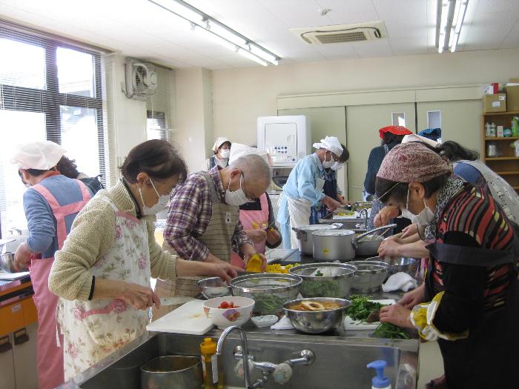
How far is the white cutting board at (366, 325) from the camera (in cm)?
174.9
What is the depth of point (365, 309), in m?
1.892
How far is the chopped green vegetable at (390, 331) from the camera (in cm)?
166.4
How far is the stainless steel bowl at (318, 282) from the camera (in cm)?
202.7
